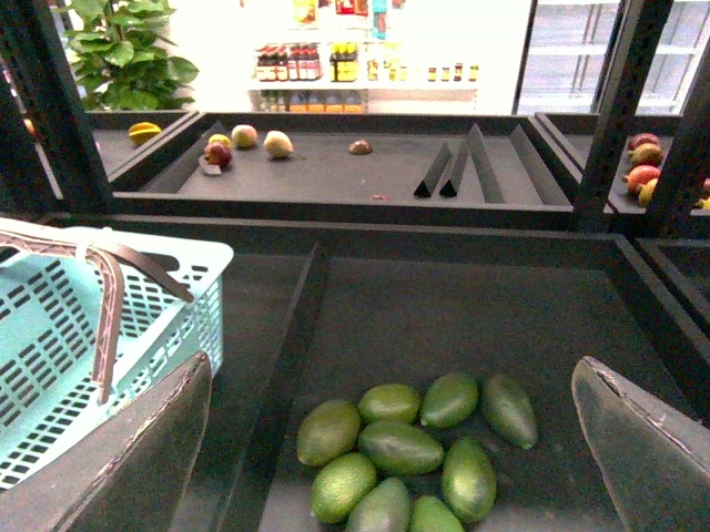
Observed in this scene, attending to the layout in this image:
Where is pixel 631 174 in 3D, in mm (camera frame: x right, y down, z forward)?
(704, -247, 1115)

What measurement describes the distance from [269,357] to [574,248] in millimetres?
602

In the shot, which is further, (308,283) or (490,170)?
(490,170)

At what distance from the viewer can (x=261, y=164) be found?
1.335 metres

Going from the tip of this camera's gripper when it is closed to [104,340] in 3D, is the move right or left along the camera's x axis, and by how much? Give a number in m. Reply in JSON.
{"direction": "left", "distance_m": 0.222}

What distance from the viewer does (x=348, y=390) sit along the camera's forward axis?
619mm

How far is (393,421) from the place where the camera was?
535 mm

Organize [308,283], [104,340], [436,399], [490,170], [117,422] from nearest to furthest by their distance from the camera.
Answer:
[117,422], [104,340], [436,399], [308,283], [490,170]

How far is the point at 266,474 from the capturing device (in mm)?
505

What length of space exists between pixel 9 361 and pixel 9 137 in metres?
0.547

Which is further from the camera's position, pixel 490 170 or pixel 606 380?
pixel 490 170

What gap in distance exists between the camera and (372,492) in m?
0.465

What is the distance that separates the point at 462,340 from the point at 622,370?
23.4 cm

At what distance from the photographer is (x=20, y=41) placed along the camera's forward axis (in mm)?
776

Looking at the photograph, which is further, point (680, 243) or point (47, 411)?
point (680, 243)

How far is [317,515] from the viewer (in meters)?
0.457

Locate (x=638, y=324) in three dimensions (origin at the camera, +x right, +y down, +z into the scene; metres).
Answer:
(0.467, 0.087, 0.723)

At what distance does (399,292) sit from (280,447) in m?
0.365

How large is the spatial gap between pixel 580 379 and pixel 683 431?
0.025 meters

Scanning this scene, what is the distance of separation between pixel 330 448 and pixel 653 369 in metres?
0.494

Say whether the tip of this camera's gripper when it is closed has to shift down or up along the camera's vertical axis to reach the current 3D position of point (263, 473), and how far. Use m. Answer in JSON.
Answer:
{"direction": "down", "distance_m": 0.207}

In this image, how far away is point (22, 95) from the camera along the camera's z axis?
2.696ft

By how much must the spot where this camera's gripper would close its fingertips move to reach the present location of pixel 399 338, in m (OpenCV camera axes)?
(0.063, 0.085, 0.607)

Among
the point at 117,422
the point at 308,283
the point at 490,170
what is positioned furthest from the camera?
the point at 490,170

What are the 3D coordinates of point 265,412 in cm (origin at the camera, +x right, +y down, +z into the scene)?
(-10.8, 17.1, 53.3)

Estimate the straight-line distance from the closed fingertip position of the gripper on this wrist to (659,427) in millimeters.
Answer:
51

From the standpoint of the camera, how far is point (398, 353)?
2.232 ft
